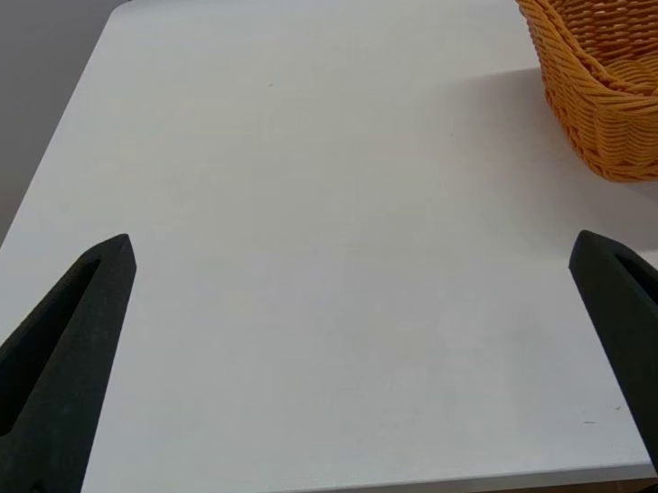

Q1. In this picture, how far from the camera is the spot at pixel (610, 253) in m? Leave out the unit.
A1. 0.109

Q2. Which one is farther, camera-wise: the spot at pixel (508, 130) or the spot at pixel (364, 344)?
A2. spot at pixel (508, 130)

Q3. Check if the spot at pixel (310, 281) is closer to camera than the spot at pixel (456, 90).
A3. yep

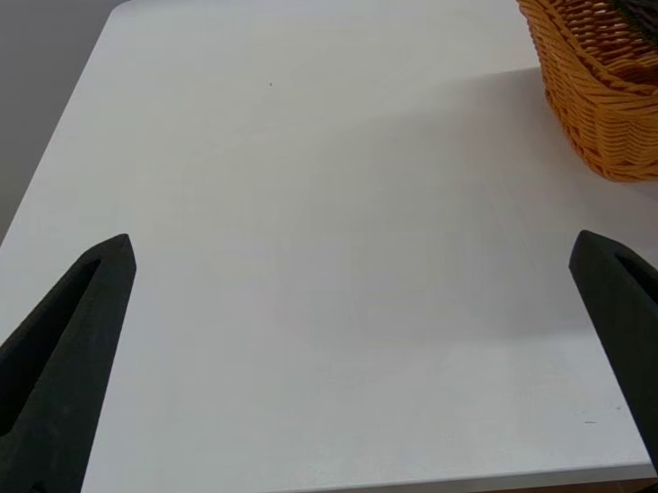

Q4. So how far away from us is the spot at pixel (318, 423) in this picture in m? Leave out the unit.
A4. 0.294

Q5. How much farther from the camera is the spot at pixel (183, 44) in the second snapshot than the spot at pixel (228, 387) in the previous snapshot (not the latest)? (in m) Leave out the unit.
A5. 0.273

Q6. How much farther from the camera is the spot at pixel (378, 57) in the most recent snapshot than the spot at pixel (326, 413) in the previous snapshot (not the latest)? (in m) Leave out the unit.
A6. 0.229

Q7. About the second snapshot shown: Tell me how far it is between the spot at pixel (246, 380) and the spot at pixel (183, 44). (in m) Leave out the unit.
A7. 0.399

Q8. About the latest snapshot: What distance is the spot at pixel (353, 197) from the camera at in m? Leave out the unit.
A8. 0.407

